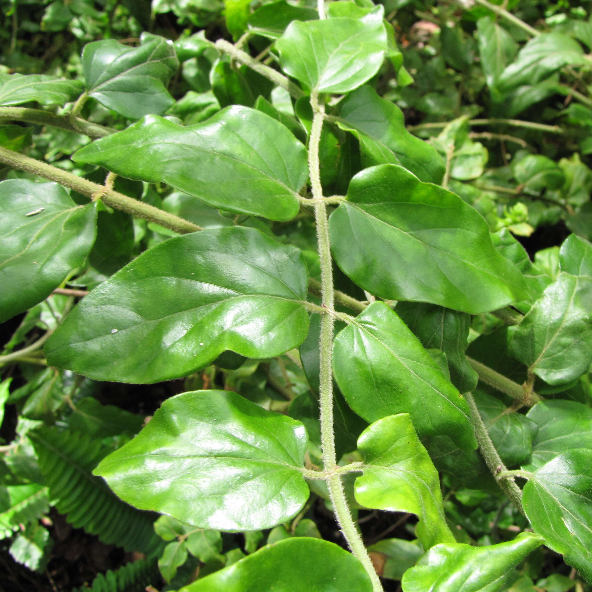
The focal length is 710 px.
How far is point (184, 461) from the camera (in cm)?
18.8
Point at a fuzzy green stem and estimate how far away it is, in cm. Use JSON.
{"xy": [22, 118], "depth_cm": 25.3}
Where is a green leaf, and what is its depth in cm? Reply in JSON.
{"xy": [187, 310], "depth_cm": 20.1}
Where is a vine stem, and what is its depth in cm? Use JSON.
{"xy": [493, 455], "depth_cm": 23.0}
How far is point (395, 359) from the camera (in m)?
0.21
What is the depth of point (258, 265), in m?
0.21
